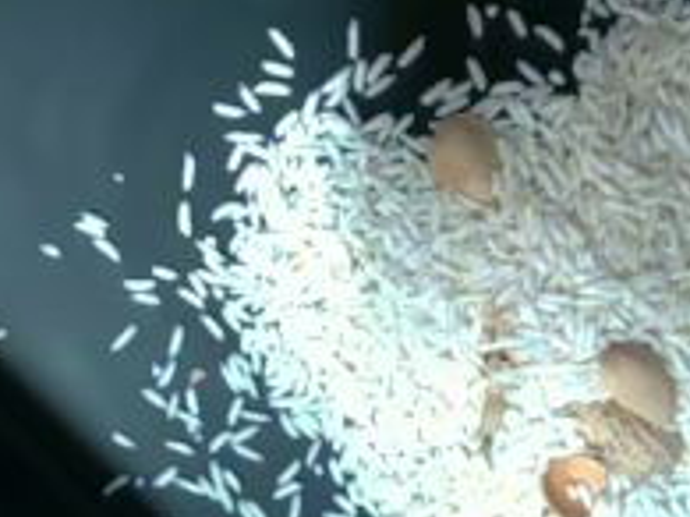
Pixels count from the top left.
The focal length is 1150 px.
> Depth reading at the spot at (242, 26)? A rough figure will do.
224 millimeters
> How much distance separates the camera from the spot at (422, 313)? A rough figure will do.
230 millimeters
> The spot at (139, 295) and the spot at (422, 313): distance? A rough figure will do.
57 millimeters
